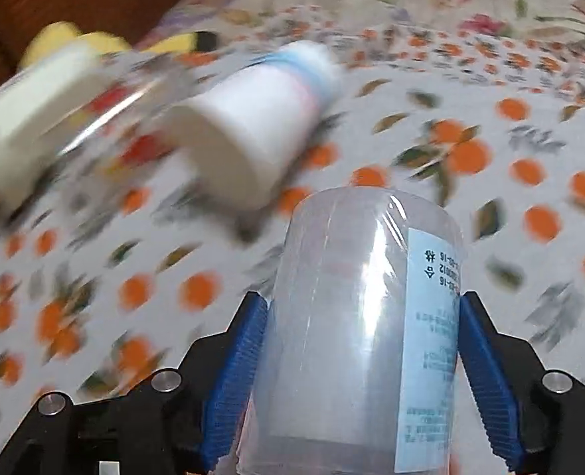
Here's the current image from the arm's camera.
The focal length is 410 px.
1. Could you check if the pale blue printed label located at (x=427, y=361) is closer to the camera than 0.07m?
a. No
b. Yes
a
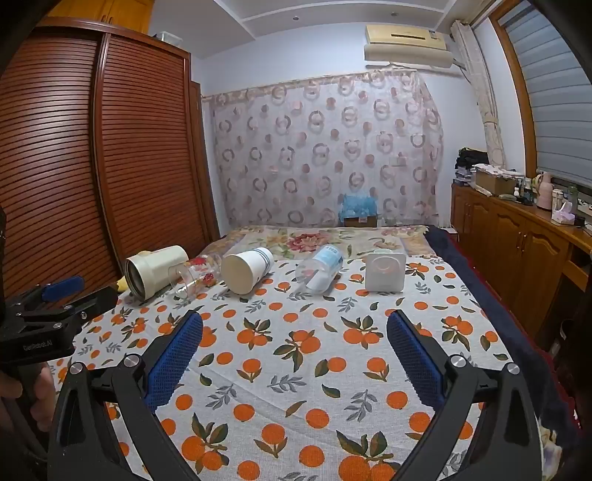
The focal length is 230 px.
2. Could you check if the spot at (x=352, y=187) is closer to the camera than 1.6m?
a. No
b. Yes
a
